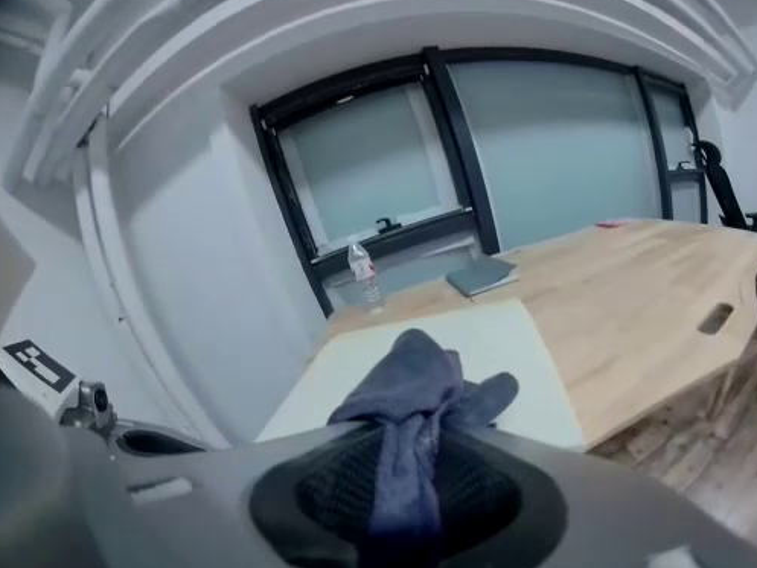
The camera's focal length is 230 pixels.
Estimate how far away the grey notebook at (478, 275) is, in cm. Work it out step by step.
True size ≈ 17.1 cm
Edge pixels: (452, 285), (511, 263)
Size in the image = √((511 − 452)² + (285 − 263)²) = 63 px
Depth = focal length × true size / size in the image = 230 × 17.1 / 63 = 62.4 cm
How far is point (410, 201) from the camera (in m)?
1.127
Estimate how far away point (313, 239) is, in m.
1.099
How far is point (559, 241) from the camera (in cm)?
77.4
